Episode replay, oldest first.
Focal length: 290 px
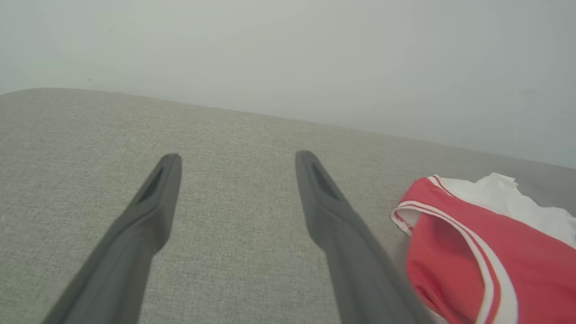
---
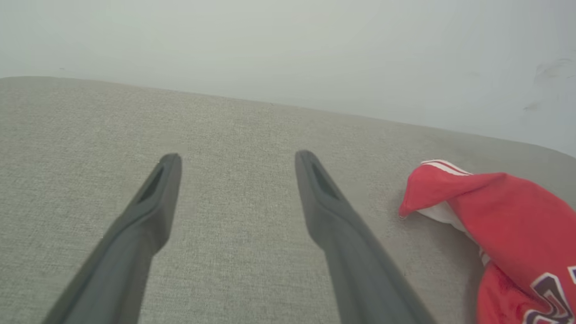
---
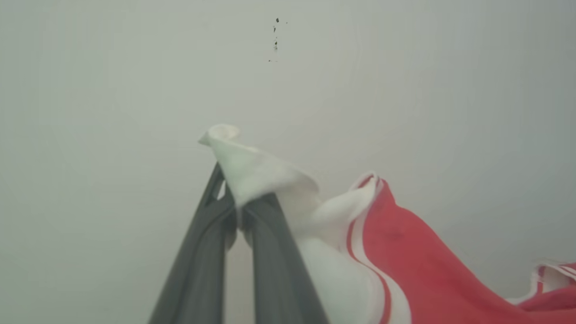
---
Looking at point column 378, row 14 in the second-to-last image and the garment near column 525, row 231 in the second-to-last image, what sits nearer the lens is the garment near column 525, row 231 in the second-to-last image.
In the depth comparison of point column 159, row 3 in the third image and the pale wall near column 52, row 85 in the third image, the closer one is the pale wall near column 52, row 85 in the third image.
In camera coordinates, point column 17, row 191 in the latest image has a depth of 0.31 m.
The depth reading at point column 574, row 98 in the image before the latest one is 0.77 m.
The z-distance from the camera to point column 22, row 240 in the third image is 0.32 m.
